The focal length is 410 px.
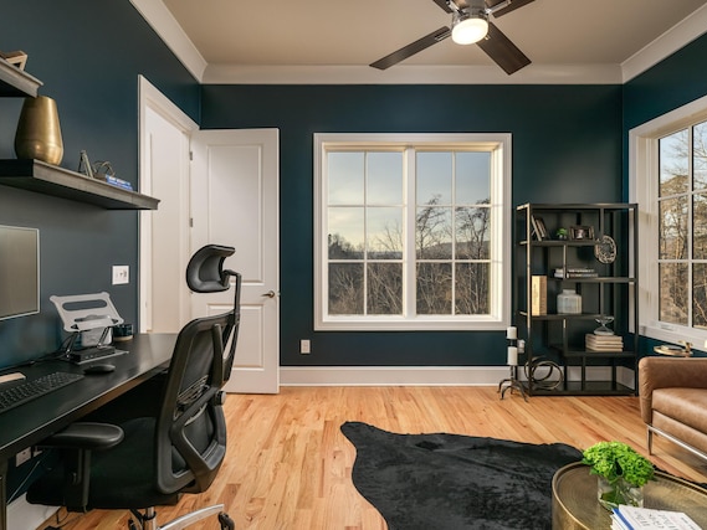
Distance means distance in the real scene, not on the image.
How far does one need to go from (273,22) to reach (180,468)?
3.14 metres

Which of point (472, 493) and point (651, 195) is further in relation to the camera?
point (651, 195)

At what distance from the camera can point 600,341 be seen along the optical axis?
3768 mm

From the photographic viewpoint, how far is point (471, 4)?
2.14 meters

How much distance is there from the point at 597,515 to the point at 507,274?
2.82 meters

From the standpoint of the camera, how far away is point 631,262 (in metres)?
3.91

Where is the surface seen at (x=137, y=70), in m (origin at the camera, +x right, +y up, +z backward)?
(-1.42, 1.28, -2.68)

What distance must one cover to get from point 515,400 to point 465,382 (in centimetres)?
51

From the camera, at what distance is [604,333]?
150 inches

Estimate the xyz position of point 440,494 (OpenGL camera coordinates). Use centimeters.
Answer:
(44, -117, -211)

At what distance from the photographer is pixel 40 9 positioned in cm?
184

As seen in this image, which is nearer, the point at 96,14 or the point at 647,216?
the point at 96,14

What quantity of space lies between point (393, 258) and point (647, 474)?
9.60 feet

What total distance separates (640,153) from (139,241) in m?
4.33

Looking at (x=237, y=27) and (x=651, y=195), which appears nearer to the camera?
(x=237, y=27)

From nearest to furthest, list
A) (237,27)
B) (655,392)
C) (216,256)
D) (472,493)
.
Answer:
(216,256) < (472,493) < (655,392) < (237,27)

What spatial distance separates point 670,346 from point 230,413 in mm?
3637

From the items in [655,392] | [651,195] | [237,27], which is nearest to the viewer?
[655,392]

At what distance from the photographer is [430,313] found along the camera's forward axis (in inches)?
162

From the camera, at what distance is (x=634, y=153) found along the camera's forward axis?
12.8ft

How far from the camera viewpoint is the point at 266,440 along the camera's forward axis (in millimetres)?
2776

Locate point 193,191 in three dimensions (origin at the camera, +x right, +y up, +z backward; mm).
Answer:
(-1460, 667, -3717)

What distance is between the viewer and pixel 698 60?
3.19 meters
